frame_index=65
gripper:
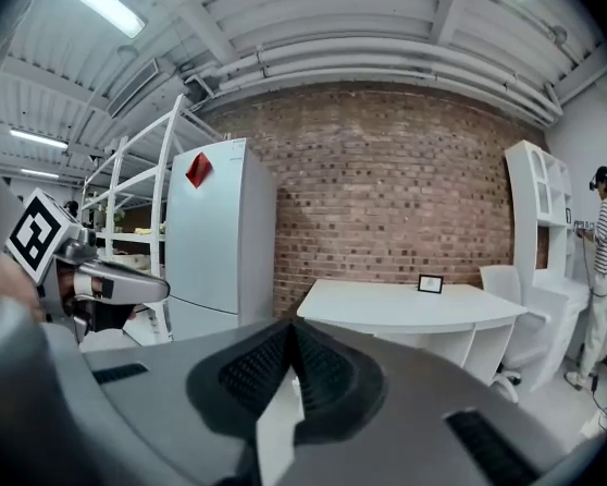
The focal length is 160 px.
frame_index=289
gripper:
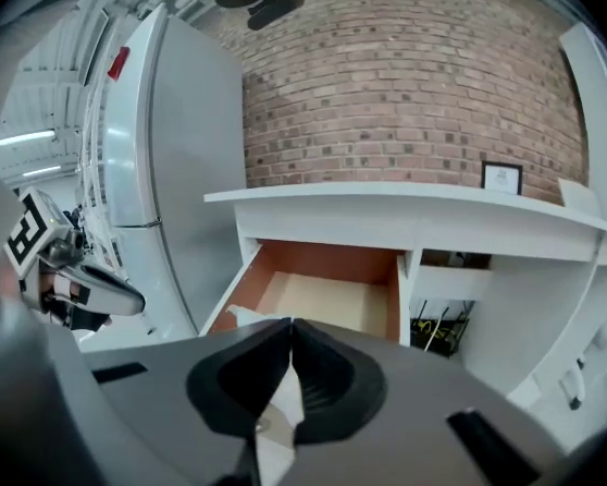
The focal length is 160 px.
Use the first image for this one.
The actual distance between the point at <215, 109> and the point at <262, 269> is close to 191.0cm.
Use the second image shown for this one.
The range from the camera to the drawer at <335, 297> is 34.5cm.
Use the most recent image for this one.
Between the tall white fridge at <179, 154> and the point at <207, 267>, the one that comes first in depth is the tall white fridge at <179, 154>.
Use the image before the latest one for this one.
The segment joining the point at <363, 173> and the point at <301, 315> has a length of 107.0cm.
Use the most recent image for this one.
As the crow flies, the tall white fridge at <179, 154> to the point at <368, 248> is 62.8cm.
